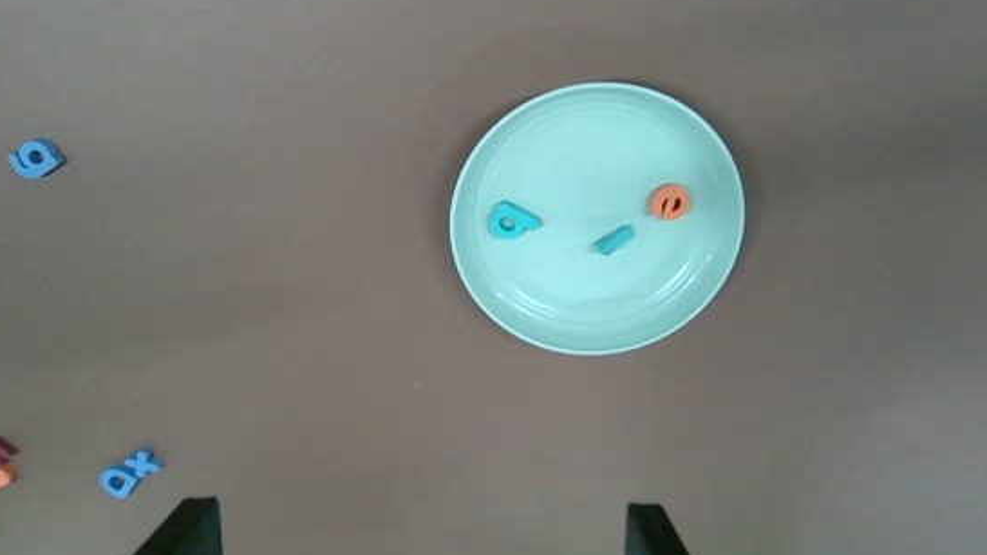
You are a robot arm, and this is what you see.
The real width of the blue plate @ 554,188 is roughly 198 millimeters.
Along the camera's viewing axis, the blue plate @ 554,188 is 487 millimeters out.
